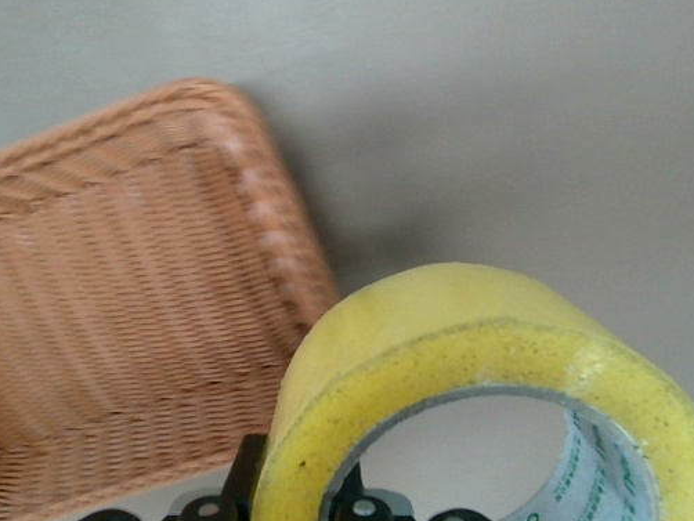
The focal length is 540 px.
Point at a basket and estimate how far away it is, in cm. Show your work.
Location: (108, 286)
Edges: (16, 145), (150, 487)
Apparent span = sqrt((150 - 16)^2 + (487 - 145)^2) = 367 px
Physical span: about 24.3 cm
Depth = focal length * physical span / apparent span = 540 * 24.3 / 367 = 35.8 cm
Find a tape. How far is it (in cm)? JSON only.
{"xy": [629, 513], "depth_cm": 14.1}
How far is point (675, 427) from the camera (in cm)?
11.9
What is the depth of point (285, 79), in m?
0.342
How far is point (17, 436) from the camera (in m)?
0.427
